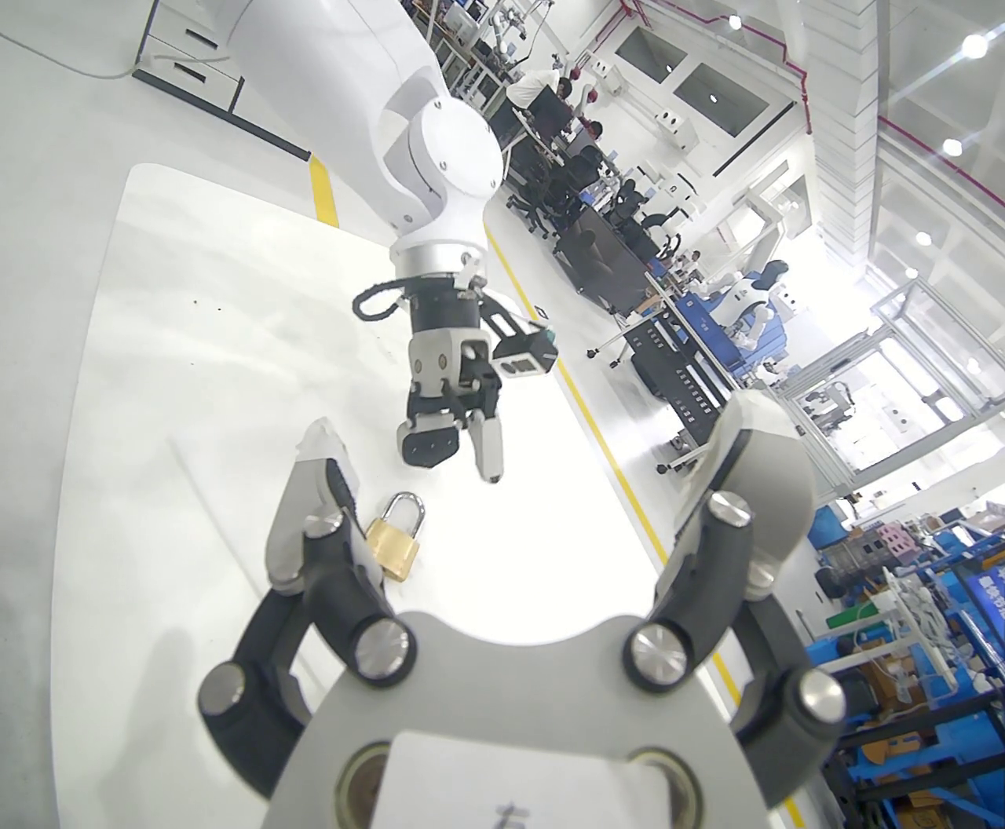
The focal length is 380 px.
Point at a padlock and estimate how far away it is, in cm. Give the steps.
Position in the image: (392, 545)
Edges: (371, 522), (417, 541)
Size in pixels = sqrt((417 - 371)^2 + (541 - 522)^2) = 50 px
Real size ≈ 4.2 cm
Distance = focal length * real size / size in pixels = 380 * 4.2 / 50 = 31.9 cm
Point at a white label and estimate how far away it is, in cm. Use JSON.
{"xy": [437, 781], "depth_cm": 4.3}
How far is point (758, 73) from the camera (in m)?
4.486
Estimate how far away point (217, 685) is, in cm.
6.2
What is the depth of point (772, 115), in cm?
465.3
